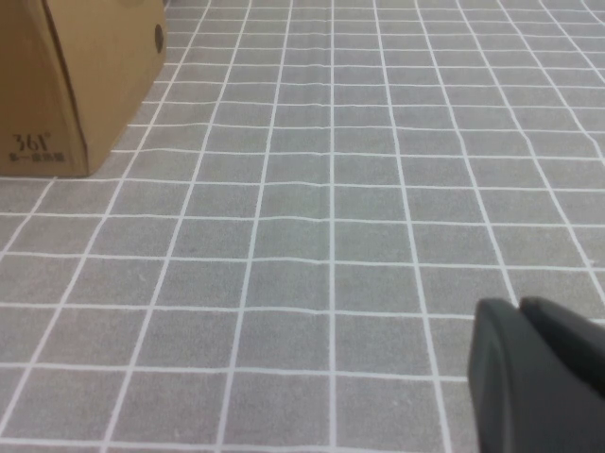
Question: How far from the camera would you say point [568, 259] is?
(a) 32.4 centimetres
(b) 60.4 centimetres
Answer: a

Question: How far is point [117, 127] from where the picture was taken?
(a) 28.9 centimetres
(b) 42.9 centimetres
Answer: b

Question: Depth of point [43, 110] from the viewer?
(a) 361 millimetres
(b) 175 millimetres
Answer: a

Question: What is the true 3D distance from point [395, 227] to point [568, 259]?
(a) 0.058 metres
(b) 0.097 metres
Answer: b

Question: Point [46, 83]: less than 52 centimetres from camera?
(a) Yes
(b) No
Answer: a

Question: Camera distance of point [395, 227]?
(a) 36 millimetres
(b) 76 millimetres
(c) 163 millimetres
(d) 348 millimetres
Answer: d

